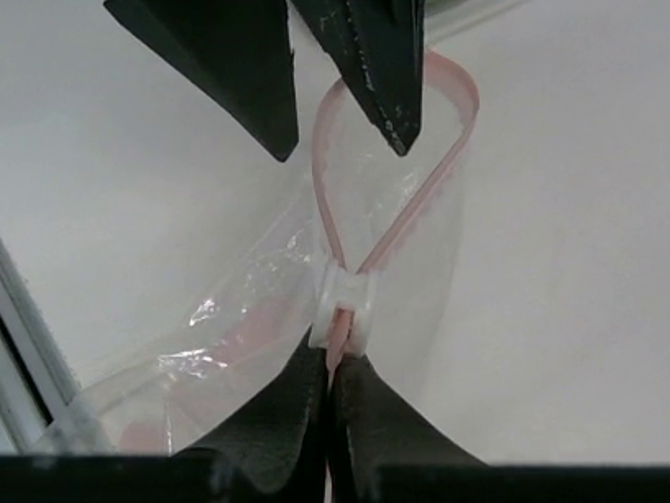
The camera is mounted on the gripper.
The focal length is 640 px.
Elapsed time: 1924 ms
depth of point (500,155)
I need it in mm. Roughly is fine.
555 millimetres

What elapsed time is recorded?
1924 ms

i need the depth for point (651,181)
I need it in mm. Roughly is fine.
581 millimetres

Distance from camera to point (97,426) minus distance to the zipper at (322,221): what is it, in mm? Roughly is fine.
-95 millimetres

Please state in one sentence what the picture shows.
The picture shows dark gripper jaws around a pink strip with a white fitting and clear plastic film, against a pale background.

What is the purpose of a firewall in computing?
A firewall monitors network traffic and blocks connections that its rules do not permit.

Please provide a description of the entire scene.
Dark, pointed gripper jaws enter the view from the top and bottom edges. Between them is a pink strip passing through a small white piece, attached to clear plastic film. The background is a plain, pale surface.

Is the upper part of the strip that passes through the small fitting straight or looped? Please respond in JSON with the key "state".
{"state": "looped"}

